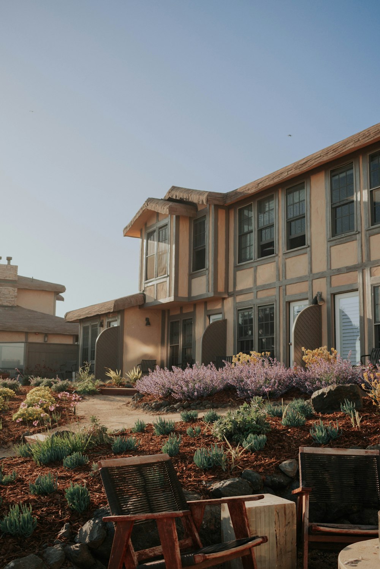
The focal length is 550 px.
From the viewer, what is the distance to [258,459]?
587 cm

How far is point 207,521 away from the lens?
492 centimetres

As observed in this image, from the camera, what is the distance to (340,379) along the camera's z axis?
9.85 meters

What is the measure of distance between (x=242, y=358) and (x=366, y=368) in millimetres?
4574

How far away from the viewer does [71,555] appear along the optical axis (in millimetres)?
4164

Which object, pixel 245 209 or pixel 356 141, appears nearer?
pixel 356 141

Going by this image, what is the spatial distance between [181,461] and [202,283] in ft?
36.7

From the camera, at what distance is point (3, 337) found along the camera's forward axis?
26.0 m

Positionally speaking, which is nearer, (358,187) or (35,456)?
(35,456)

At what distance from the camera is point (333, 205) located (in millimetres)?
13336

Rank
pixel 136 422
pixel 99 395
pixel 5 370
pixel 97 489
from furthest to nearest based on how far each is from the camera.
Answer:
pixel 5 370
pixel 99 395
pixel 136 422
pixel 97 489

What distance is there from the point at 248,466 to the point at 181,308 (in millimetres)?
12989

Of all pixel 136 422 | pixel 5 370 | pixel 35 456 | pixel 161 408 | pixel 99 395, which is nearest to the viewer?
pixel 35 456

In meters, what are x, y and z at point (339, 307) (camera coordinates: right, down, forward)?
(3.54, 0.55, 12.95)

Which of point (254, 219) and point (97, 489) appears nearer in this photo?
point (97, 489)

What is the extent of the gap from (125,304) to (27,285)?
17.2 m

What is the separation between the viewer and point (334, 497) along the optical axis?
16.2ft

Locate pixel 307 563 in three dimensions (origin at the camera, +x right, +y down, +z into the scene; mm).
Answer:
(997, 2358, 4613)

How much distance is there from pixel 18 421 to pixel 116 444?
12.5 feet

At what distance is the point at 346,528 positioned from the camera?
438 cm

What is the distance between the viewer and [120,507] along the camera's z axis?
4066 millimetres

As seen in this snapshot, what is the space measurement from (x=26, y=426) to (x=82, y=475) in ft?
13.7

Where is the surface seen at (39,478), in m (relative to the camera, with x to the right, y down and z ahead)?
(-1.41, 1.82, 5.11)
